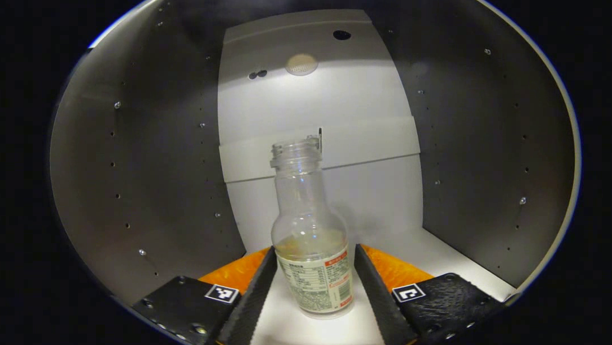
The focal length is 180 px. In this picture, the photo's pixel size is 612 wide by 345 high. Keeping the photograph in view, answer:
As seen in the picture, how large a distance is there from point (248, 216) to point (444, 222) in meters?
0.316

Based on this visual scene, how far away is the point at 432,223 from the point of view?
0.768ft

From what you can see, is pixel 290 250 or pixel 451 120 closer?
pixel 290 250

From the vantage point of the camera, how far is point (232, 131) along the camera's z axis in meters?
0.291

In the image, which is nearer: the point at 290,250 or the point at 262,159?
the point at 290,250

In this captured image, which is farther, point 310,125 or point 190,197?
point 310,125

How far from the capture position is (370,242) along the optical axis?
0.272 m

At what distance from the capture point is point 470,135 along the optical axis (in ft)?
0.428

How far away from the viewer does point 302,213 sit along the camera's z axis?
5.01 inches

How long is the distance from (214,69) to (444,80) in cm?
38.7

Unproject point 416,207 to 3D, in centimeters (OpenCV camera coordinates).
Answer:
(18.9, 7.1, 26.3)

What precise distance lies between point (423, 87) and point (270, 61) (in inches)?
10.81

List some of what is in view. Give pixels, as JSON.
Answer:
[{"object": "cabinet", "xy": [147, 177]}]

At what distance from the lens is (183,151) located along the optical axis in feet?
0.654

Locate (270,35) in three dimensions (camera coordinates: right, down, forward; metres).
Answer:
(-0.086, -0.337, 0.279)

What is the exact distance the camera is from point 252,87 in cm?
28.5

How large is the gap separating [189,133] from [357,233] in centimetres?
31.4

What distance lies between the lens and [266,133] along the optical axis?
0.930ft
